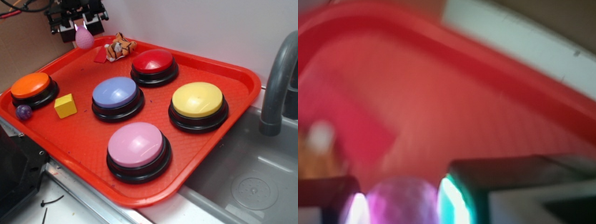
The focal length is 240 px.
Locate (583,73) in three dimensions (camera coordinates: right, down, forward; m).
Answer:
(0.099, -0.028, 0.183)

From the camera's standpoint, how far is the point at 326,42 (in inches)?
5.92

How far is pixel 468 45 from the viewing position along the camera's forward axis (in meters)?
0.15

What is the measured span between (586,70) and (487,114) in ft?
0.28

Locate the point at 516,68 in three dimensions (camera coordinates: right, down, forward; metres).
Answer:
(0.043, -0.027, 0.154)

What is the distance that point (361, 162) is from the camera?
0.458 ft

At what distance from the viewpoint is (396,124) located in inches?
5.98

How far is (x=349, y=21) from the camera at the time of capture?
0.489 feet

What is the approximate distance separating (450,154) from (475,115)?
0.103 ft

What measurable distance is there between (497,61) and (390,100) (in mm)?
73

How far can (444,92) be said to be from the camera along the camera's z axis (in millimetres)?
162

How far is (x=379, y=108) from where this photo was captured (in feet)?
0.50

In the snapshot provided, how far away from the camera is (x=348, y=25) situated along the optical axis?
0.496ft

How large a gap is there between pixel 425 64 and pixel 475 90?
0.126ft

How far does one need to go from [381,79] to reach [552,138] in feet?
0.40

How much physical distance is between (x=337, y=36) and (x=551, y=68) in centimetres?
15.3

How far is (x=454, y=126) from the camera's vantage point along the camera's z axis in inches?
6.29

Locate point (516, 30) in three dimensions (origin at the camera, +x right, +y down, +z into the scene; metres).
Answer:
(0.052, -0.060, 0.181)
